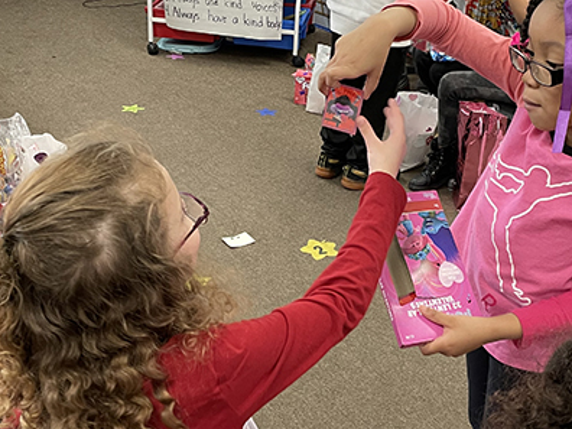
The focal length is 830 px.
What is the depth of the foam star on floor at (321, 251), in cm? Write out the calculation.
Opposite edges: (300, 248), (337, 252)
True size ≈ 13.4 cm
Size in the image = sqrt((337 - 300)^2 + (252 - 248)^2) = 37 px
Depth = focal length * true size / size in the image = 830 * 13.4 / 37 = 300.6 cm
